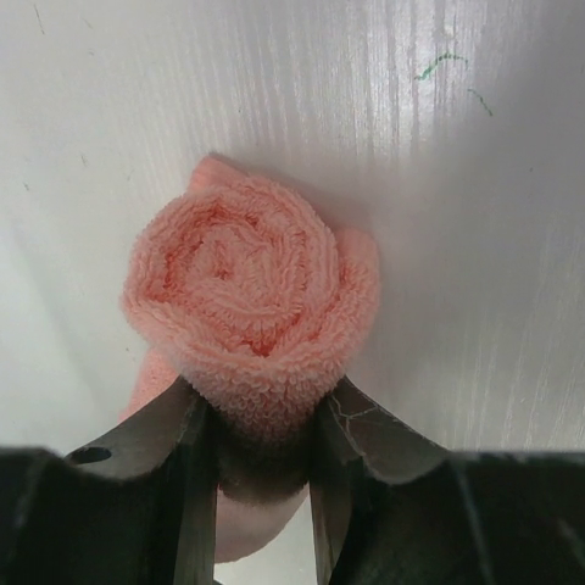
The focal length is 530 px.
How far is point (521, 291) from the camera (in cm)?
12.7
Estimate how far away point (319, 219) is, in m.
0.138
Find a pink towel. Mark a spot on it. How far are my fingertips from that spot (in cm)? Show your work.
Where the fingertips would meet: pixel (264, 353), depth ≈ 15.0 cm
Pink towel: pixel (252, 287), depth ≈ 13.3 cm
Forward = object depth - fingertip depth = 13.3 - 15.0 = -1.7 cm
Right of the fingertips ≈ -0.3 cm
Down from the fingertips ≈ -1.9 cm
Total distance = √(forward² + right² + down²) = √((-1.7)² + (-0.3)² + (-1.9)²) = 2.6 cm
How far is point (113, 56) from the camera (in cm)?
15.4
